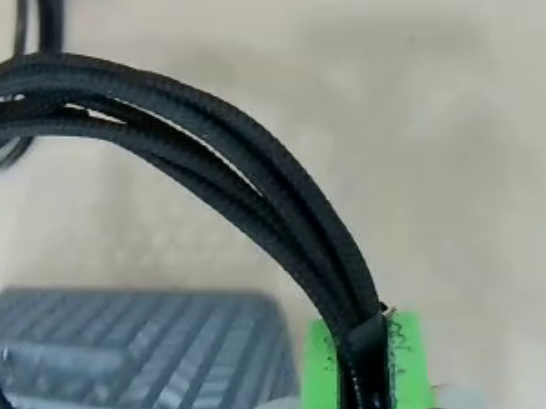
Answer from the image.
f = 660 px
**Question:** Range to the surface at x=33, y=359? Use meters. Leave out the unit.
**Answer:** 0.321

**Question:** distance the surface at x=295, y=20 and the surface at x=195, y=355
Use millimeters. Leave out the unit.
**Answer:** 168

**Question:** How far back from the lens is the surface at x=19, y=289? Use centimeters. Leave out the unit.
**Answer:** 41.1

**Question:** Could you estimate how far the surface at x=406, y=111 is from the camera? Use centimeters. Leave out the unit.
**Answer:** 31.7

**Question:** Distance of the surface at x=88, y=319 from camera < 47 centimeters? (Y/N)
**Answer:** Y

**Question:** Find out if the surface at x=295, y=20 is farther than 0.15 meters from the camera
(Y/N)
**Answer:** Y

